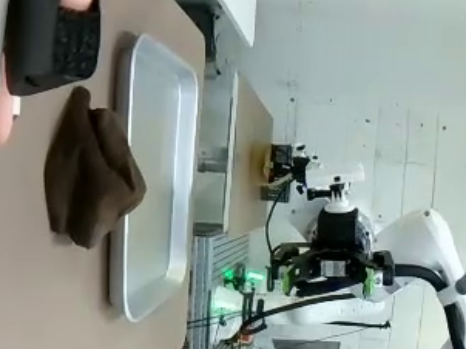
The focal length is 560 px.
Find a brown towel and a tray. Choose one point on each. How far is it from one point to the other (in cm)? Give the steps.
Brown towel: pixel (93, 181), depth ≈ 51.2 cm
Tray: pixel (155, 82), depth ≈ 76.5 cm
Gap in the image plane ≈ 17.5 cm
Depth gap = 76.5 − 51.2 = 25.3 cm
Distance = √(gap in the image plane² + depth gap²) = √(17.5² + 25.3²) = 30.8 cm
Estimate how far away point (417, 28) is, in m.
3.721
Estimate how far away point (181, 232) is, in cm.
93.7
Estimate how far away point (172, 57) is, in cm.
76.7
